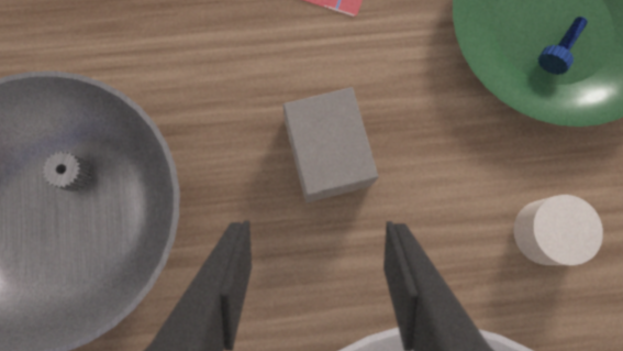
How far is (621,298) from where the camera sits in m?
0.28

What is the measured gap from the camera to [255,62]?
0.990 feet

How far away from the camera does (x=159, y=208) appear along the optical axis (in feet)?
0.87

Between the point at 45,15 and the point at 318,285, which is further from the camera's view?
the point at 45,15

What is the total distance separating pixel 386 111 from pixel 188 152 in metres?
0.13

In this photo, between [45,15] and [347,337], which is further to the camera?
[45,15]

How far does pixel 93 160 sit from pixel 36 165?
3.3cm

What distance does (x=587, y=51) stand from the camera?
1.000ft

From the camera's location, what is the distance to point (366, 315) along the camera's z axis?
0.900ft

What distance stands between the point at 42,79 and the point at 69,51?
0.05 meters

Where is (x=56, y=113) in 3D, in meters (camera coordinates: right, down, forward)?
(-0.147, -0.035, 0.273)

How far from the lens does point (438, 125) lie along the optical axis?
29.7 cm

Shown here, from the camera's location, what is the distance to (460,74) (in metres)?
0.30

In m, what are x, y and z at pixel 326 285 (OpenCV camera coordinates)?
(0.009, 0.065, 0.277)

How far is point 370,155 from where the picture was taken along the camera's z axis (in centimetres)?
26.1

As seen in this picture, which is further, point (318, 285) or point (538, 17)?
point (538, 17)

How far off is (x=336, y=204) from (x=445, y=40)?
0.13 meters
